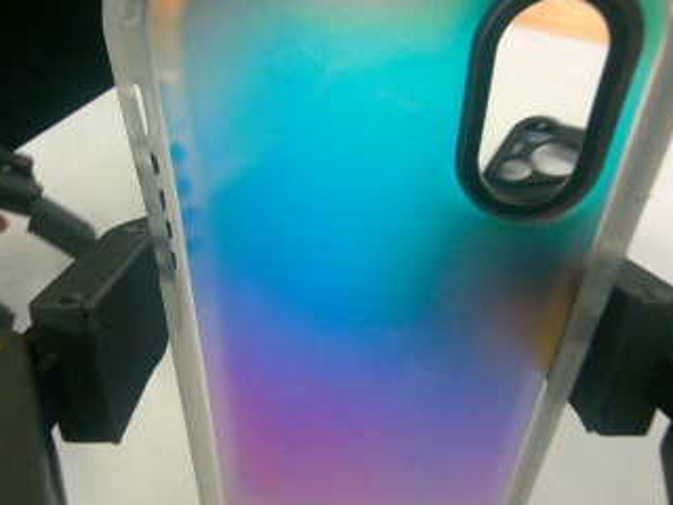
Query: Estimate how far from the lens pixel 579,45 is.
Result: 35.8 centimetres
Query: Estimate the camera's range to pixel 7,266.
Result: 33.3 centimetres
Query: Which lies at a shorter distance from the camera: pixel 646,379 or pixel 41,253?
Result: pixel 646,379
